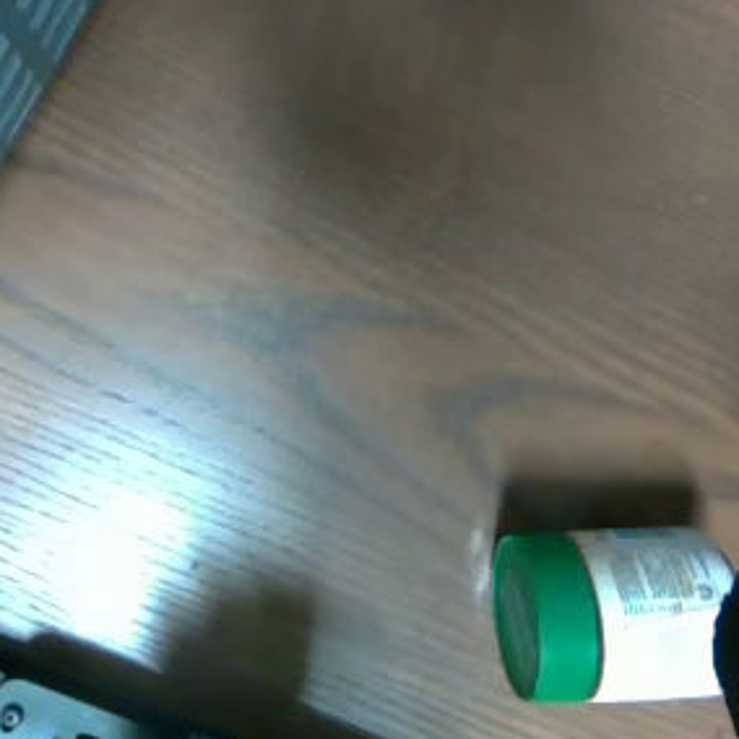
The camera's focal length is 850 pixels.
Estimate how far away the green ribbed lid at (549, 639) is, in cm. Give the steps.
Physical span ≈ 6.1 cm
Edge pixels: (540, 534), (555, 700)
Span in pixels = √((555 − 540)² + (700 − 534)²) = 167 px
Depth = focal length × physical span ÷ span in pixels = 850 × 6.1 ÷ 167 = 31.0 cm
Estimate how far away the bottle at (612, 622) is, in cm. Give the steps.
Physical span ≈ 6.2 cm
Edge pixels: (612, 532), (612, 701)
Span in pixels = 701 − 532 = 169 px
Depth = focal length × physical span ÷ span in pixels = 850 × 6.2 ÷ 169 = 31.2 cm
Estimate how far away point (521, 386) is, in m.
0.38
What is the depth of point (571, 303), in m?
0.39
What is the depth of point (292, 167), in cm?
37.7
